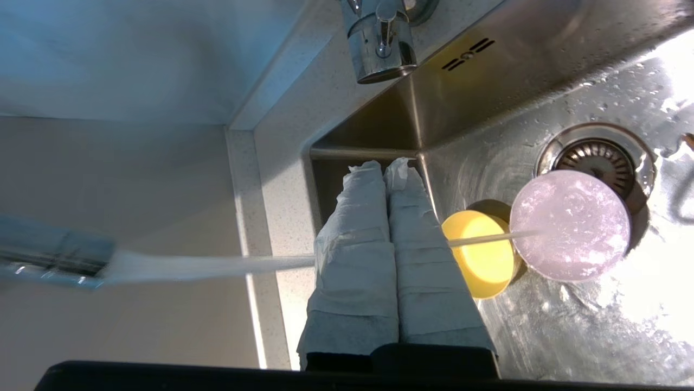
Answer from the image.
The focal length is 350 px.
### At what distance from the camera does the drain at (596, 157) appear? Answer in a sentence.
The camera is separated from the drain at (596, 157) by 37.6 centimetres.

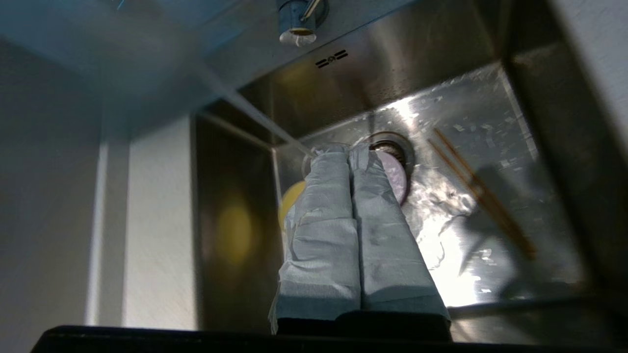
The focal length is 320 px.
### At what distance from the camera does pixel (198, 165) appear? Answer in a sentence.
The camera is separated from pixel (198, 165) by 52.8 centimetres.

